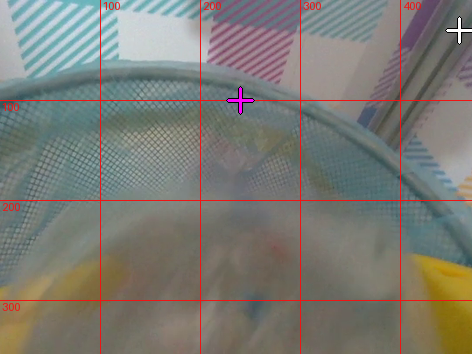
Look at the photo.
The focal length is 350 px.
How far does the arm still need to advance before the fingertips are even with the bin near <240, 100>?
about 132 millimeters
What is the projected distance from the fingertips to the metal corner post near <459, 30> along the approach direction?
about 308 millimeters
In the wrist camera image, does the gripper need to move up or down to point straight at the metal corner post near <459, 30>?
up
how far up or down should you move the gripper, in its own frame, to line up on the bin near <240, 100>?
4 millimeters up
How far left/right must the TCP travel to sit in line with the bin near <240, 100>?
10 millimeters left
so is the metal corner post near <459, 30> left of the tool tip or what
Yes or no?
no
